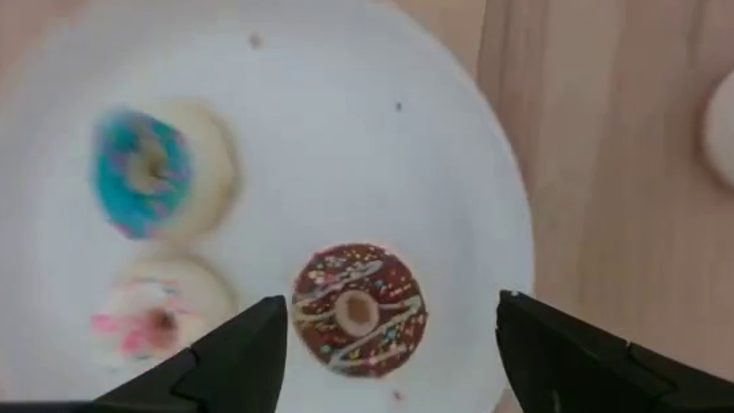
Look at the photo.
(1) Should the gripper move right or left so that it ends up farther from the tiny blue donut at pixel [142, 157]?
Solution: right
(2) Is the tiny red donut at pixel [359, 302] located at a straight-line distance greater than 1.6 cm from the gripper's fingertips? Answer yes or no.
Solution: Yes.
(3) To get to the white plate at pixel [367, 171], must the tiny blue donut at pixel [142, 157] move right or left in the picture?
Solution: right
